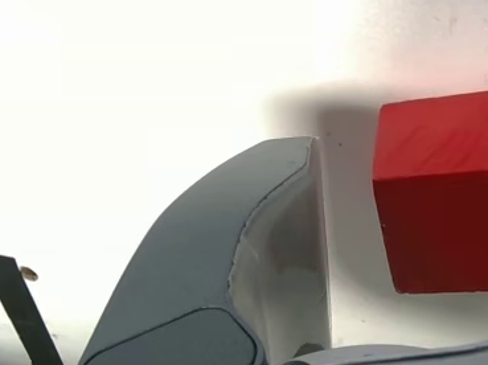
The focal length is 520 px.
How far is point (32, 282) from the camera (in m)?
0.241
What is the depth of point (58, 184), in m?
0.200
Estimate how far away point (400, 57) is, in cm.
14.6
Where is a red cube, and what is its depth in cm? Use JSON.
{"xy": [462, 164], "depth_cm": 11.8}
